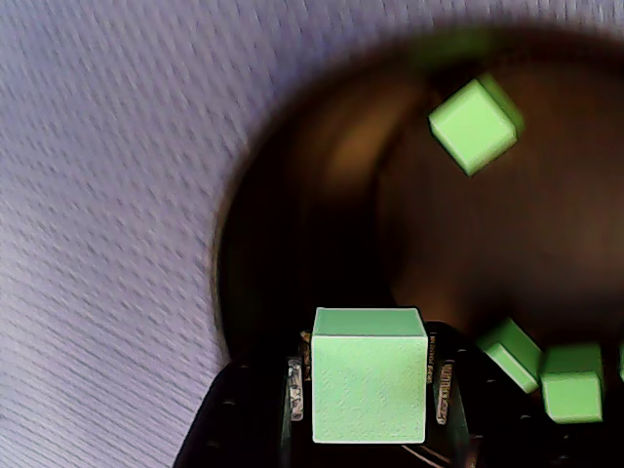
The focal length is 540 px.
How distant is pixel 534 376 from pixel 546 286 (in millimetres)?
37

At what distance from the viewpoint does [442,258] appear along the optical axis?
216mm

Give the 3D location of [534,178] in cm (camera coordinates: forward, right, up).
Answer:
(18.8, 6.8, 1.9)

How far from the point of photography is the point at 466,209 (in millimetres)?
204

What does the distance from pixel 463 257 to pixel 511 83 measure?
0.073 metres

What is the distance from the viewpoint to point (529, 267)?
0.201 metres

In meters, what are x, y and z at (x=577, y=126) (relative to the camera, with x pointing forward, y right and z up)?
(0.173, 0.081, 0.038)

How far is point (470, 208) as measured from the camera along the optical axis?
20.3 cm

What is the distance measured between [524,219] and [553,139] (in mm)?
34

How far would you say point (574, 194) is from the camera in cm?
18.3

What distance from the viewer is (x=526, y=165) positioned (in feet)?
0.615

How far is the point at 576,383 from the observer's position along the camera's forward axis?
0.184m

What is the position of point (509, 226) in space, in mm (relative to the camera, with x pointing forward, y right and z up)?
(199, 61, 2)

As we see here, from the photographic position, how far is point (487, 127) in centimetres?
17.3

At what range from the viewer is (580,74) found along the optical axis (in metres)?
0.166

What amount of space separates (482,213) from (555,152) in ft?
0.126

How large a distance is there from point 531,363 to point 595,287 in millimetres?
40

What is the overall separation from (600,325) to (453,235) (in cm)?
7.4
